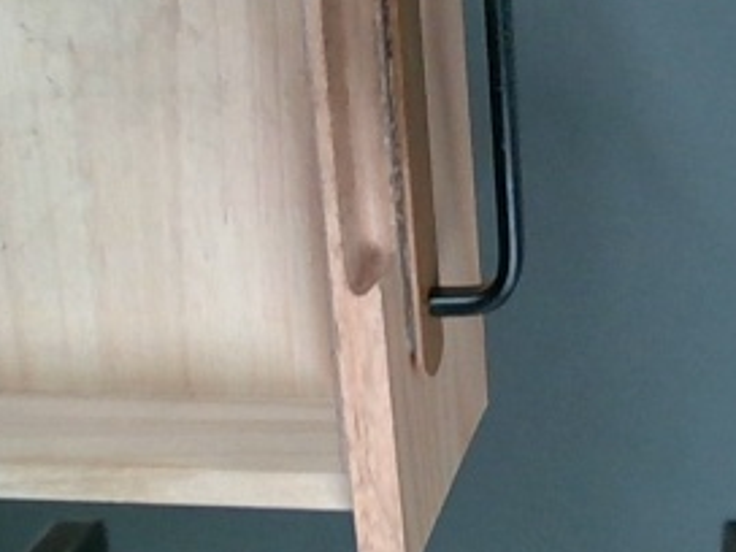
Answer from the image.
How far do you reckon the handle at pixel [499, 50] is from the drawer at pixel [39, 50] (mm)? Roughly is fine. Number only.
Answer: 202
Compute the norm of the vector from pixel [588, 523] to pixel [361, 336]. Measure in mm. Roughly is fine. Number only.
Answer: 377
Compute the depth of the drawer at pixel [39, 50] in camera coordinates. Measure in mm. Roughly is fine. Number only.
Answer: 414
